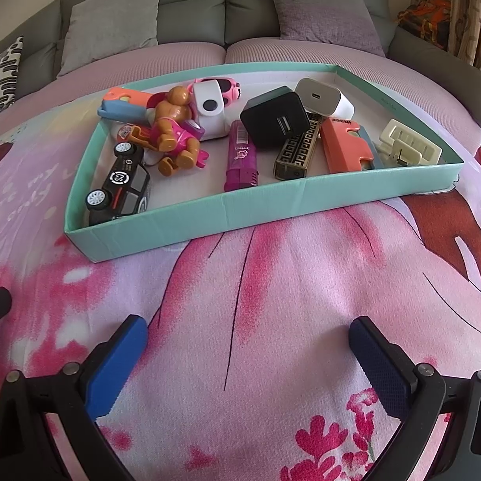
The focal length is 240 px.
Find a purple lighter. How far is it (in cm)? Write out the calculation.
Pixel: (239, 156)
Opposite edges: (227, 155), (256, 158)
Size in the image = sqrt((256 - 227)^2 + (158 - 155)^2) = 29 px
Physical size: about 1.9 cm
Depth = focal length * physical size / size in the image = 240 * 1.9 / 29 = 15.7 cm
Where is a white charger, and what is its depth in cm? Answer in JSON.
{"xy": [320, 97], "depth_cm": 16.1}
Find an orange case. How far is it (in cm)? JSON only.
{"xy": [343, 144], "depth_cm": 14.4}
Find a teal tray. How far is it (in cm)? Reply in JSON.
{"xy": [269, 205], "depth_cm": 12.1}
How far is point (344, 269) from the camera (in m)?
0.119
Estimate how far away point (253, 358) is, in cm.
9.6
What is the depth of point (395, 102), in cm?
18.8
